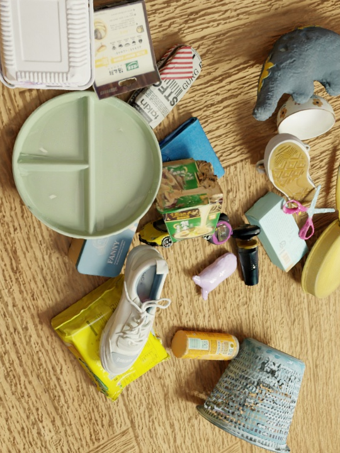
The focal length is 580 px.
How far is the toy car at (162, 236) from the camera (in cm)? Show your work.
Edge pixels: (146, 223), (209, 237)
True span across the view: about 12.0 cm
Span in the image = sqrt((209 - 146)^2 + (237 - 223)^2) = 65 px
Distance from the camera = focal length * true span / span in the image = 580 * 12.0 / 65 = 107.1 cm
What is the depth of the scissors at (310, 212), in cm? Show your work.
Edge pixels: (282, 210), (320, 187)
True span across the view: about 9.3 cm
Span in the image = sqrt((320 - 282)^2 + (210 - 187)^2) = 44 px
Distance from the camera = focal length * true span / span in the image = 580 * 9.3 / 44 = 122.6 cm
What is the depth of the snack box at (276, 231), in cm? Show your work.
Edge pixels: (258, 198), (297, 263)
True span across the view: about 16.0 cm
Span in the image = sqrt((297 - 258)^2 + (263 - 198)^2) = 76 px
Distance from the camera = focal length * true span / span in the image = 580 * 16.0 / 76 = 122.1 cm
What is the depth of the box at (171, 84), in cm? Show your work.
Edge pixels: (195, 50), (142, 116)
True span across the view: about 14.1 cm
Span in the image = sqrt((195 - 142)^2 + (116 - 50)^2) = 85 px
Distance from the camera = focal length * true span / span in the image = 580 * 14.1 / 85 = 96.2 cm
